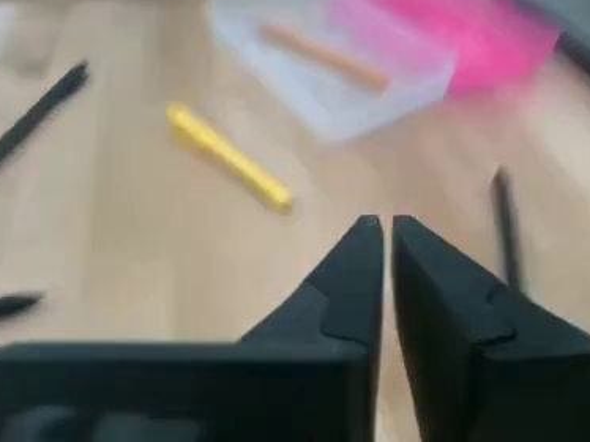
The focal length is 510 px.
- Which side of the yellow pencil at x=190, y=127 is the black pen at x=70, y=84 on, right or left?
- left
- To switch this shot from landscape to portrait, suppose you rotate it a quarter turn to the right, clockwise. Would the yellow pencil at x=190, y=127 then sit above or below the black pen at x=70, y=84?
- below
